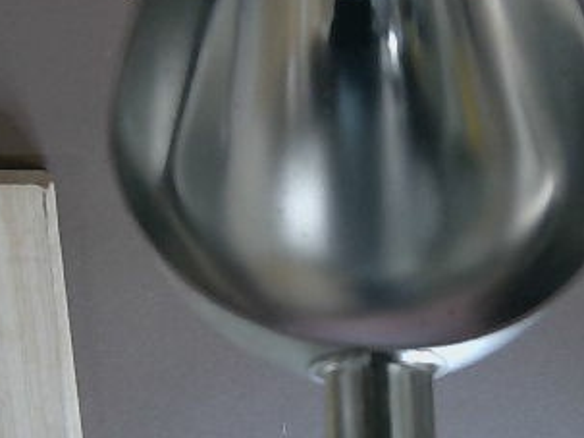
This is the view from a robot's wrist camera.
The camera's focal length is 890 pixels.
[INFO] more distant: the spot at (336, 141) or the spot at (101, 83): the spot at (101, 83)
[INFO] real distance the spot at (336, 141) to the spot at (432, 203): 1.4 centimetres
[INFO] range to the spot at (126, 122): 12.8 centimetres
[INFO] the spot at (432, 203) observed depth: 10.8 centimetres
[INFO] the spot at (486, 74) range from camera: 11.4 centimetres
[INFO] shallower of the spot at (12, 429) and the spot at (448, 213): the spot at (448, 213)
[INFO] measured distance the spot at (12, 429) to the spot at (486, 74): 32.1 centimetres
